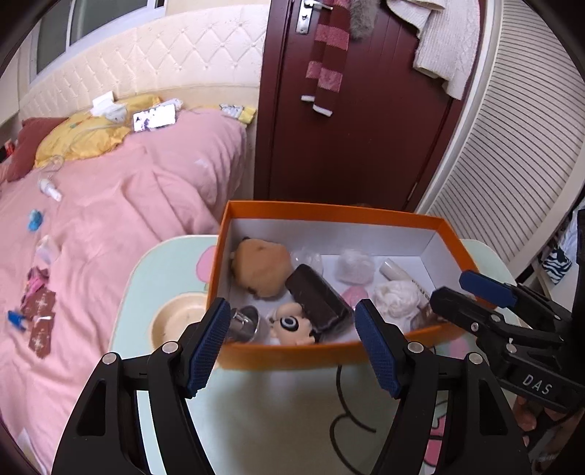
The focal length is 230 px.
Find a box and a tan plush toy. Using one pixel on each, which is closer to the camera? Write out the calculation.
Box: at (423, 244), depth ~ 24.7 cm
Tan plush toy: at (260, 264), depth ~ 18.8 cm
Depths: 18.8 < 24.7
Answer: tan plush toy
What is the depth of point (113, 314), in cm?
21.0
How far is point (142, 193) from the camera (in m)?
0.348
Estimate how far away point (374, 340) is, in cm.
8.3
